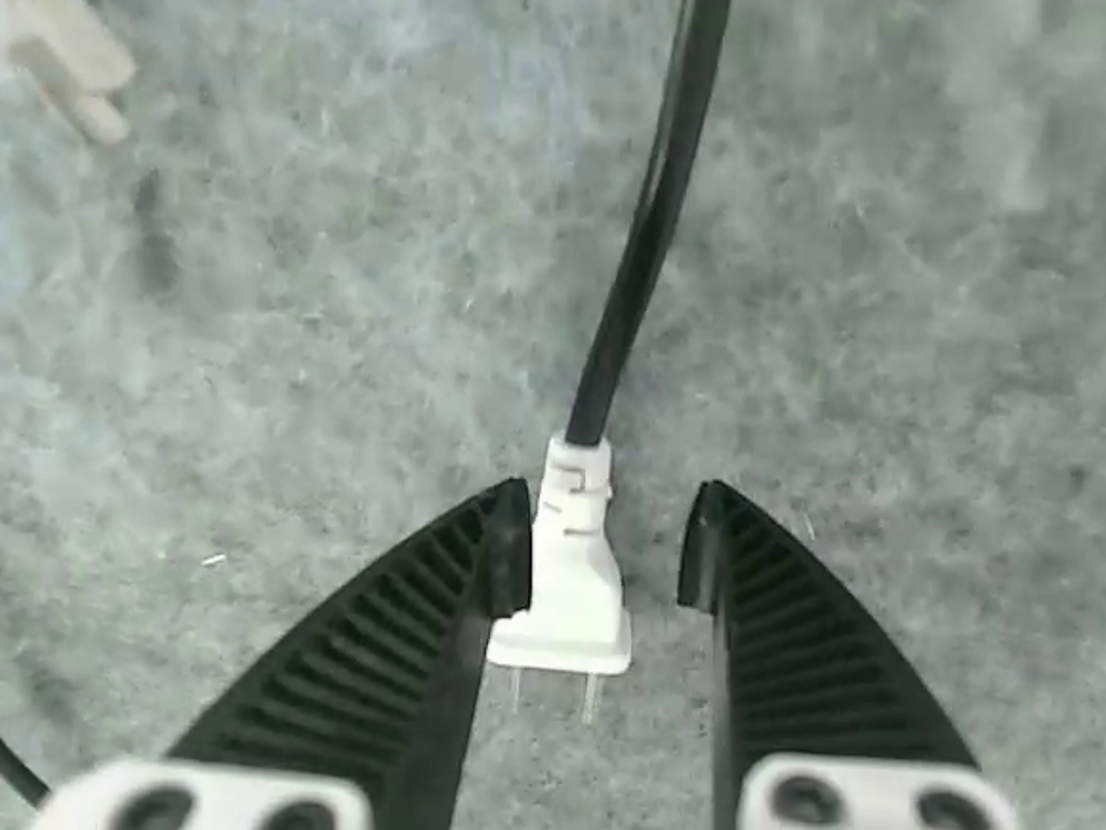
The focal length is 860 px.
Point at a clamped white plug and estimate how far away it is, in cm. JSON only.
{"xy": [574, 630], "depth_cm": 14.0}
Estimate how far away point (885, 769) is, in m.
0.077
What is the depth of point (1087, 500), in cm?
14.0
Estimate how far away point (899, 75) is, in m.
0.115
